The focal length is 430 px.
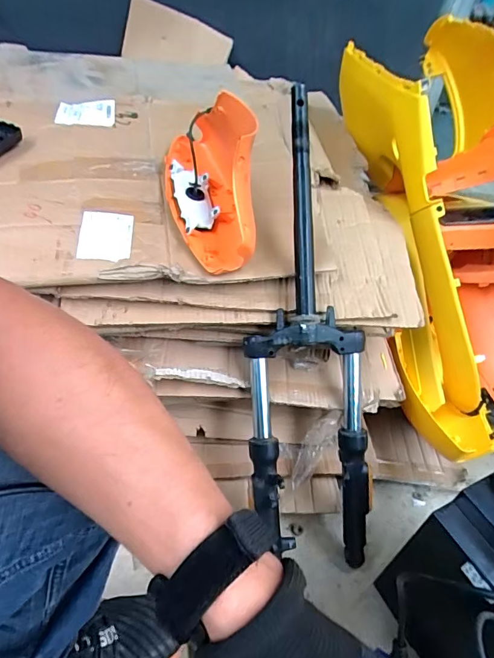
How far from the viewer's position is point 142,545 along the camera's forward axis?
0.659 feet

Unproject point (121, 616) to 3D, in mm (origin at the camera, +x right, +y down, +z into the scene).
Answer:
(-156, 358, 539)

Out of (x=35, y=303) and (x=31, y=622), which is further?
(x=31, y=622)

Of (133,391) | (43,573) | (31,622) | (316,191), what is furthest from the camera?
(316,191)

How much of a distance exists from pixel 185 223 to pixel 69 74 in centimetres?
51.4

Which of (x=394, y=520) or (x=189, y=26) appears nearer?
(x=394, y=520)

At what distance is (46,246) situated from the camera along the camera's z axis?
567 millimetres

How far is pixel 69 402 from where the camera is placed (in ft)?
0.712

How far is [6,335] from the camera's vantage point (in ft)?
0.736

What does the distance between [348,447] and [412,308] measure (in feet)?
0.757

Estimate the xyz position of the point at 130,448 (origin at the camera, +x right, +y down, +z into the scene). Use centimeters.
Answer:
(-5.7, 5.9, 21.2)

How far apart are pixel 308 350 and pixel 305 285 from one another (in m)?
0.129

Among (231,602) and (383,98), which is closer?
(231,602)

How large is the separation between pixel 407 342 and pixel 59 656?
0.692m

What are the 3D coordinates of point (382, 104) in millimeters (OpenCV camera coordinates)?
(250, -413, 797)

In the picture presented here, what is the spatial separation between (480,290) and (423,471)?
1.278ft

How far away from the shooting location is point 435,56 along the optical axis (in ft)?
3.494

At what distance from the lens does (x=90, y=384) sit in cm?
22.3

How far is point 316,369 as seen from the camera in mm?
678

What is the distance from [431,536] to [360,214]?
1.642 ft

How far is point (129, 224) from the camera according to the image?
0.608m

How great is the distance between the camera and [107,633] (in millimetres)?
514

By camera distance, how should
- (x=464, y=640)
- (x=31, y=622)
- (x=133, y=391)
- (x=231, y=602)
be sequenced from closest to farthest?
(x=231, y=602) → (x=133, y=391) → (x=31, y=622) → (x=464, y=640)
